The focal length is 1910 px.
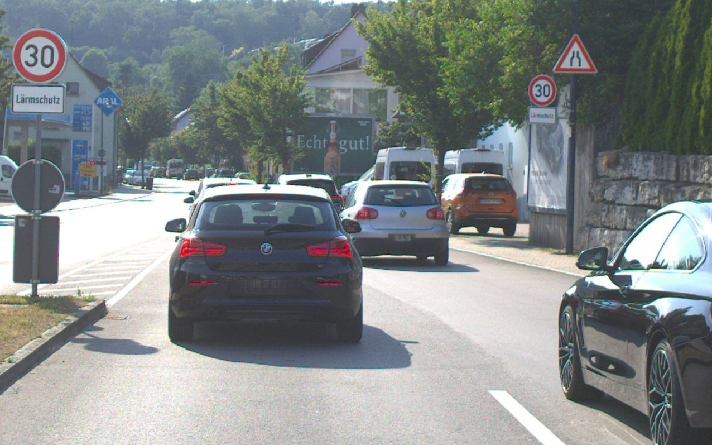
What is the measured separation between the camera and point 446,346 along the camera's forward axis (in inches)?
692

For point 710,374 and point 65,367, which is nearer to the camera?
point 710,374

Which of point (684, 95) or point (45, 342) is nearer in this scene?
point (45, 342)

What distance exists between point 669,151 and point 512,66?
797 centimetres

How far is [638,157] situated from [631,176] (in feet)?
1.32

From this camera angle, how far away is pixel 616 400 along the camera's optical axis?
1249 centimetres

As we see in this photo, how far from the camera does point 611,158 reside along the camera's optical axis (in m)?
37.1

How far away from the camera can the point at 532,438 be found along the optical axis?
1141 cm

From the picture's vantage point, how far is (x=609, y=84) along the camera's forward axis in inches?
1518

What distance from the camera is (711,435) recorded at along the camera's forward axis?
9.46m

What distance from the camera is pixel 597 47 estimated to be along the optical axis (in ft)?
121

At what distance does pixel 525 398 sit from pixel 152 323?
7471 mm

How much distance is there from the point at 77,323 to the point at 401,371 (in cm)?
402

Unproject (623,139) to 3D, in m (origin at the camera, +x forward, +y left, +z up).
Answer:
(37.08, -5.15, 1.58)

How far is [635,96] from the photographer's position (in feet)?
122

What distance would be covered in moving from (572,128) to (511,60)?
2457 mm

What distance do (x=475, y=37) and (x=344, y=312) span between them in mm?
27989

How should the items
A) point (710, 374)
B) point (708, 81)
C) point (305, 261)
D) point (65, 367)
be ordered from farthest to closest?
1. point (708, 81)
2. point (305, 261)
3. point (65, 367)
4. point (710, 374)

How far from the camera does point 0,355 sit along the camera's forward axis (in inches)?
574

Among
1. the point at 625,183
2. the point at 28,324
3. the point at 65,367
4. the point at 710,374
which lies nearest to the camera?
the point at 710,374

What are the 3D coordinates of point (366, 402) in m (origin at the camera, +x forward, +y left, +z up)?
(13.01, -0.07, -1.21)

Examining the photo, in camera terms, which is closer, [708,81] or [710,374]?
[710,374]

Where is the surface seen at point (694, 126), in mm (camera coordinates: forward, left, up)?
(32836, -5776, 1631)
